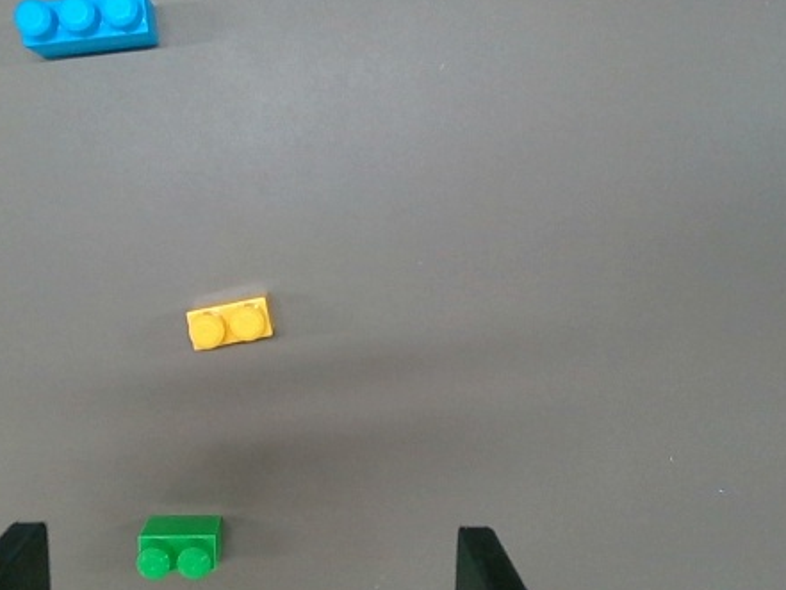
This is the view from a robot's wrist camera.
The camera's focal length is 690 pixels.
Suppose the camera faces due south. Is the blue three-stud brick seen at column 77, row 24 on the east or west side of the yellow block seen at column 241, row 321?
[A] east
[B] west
A
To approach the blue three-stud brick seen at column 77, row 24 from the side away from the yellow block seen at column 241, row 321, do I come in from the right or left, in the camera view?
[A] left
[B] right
A
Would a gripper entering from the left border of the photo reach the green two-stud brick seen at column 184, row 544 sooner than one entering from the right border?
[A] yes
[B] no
A
